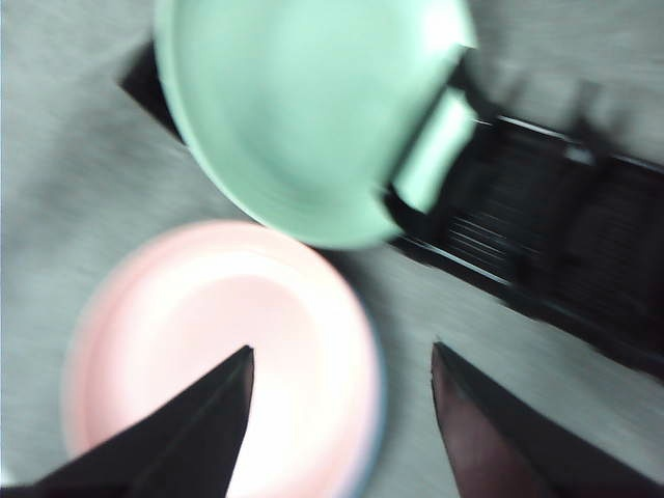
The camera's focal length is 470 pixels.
Question: Side offset from my fingertips to the pink plate at x=219, y=342? Reply in plain English.
Answer: Looks like 8.4 centimeters to the left.

Question: Moving forward 7.2 centimeters along where it's aimed, does the hand stay short of the pink plate at x=219, y=342? True or false?
Answer: true

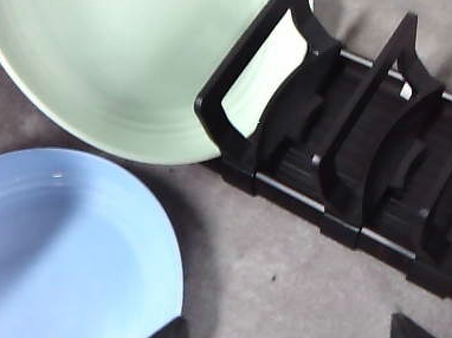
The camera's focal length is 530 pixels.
Question: Side offset from my fingertips to the green plate at x=123, y=28? Reply in plain English.
Answer: Looks like 9.1 centimeters to the left.

Question: Moving forward 9 centimeters along where it's aimed, does the hand stay short of the blue plate at x=28, y=290? True or false?
Answer: true

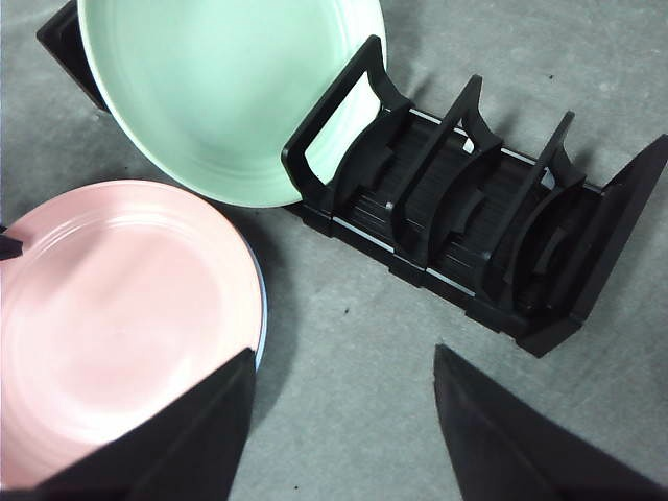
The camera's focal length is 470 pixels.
Question: Side offset from my fingertips to the pink plate at x=116, y=314? Reply in plain English.
Answer: Looks like 15.4 centimeters to the left.

Question: Moving forward 40 centimeters along where it's aimed, does the hand stay short of the pale green plate at x=220, y=94? True or false?
Answer: false

